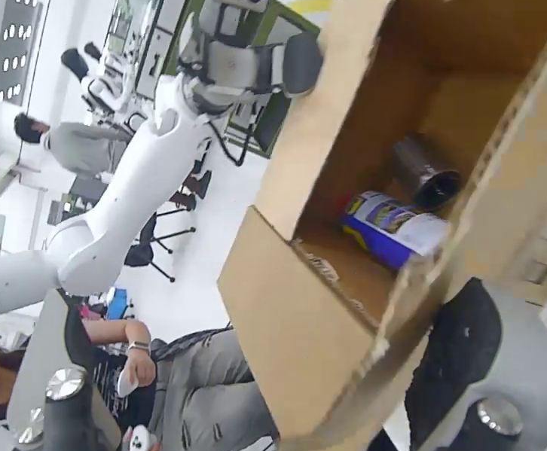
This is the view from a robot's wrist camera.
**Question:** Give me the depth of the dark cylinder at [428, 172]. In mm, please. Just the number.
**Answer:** 380

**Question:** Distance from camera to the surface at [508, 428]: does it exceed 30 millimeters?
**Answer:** yep

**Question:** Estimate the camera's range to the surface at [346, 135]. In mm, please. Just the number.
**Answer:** 447

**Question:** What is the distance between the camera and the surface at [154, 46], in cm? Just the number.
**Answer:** 188.9

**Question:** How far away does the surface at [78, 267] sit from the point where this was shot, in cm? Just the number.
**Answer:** 55.3

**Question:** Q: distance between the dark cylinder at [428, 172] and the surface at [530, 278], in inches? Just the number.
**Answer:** 8.6

